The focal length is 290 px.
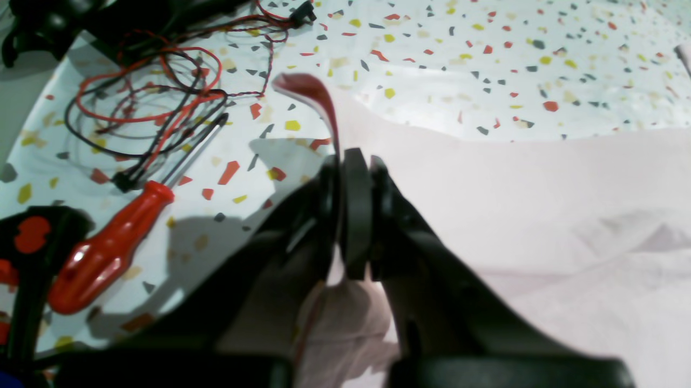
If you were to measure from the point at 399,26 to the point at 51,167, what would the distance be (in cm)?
30.9

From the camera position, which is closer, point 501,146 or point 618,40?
point 501,146

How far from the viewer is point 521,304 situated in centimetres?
17.5

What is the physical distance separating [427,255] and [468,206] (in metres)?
0.14

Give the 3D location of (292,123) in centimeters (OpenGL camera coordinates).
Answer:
(-4.7, 5.9, -23.2)

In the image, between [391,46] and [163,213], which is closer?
[163,213]

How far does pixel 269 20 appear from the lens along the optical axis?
0.28m

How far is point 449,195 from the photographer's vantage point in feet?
0.65

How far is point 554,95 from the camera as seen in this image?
10.45 inches

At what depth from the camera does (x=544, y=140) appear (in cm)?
23.7

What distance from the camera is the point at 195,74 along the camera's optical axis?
242 mm

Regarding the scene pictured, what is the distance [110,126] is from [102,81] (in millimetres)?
50

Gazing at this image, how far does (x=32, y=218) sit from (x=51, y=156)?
0.07 meters

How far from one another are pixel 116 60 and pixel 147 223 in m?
0.16

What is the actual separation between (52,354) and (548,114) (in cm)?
37.6

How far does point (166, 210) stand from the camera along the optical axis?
192mm

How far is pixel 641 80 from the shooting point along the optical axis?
0.942ft

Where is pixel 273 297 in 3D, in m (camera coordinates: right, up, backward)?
(-0.018, -0.024, -0.069)

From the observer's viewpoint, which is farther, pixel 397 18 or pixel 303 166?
pixel 397 18

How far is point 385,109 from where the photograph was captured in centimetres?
24.3

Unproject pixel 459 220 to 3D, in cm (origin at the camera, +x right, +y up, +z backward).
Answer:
(7.1, -1.5, -19.2)
